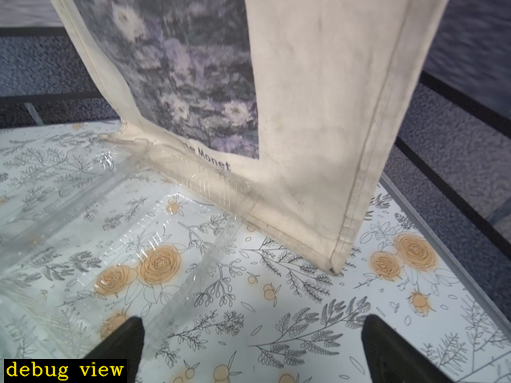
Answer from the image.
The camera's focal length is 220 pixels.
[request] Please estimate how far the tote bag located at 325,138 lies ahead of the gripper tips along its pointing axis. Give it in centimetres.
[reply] 10.5cm
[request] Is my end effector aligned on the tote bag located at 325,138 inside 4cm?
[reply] no
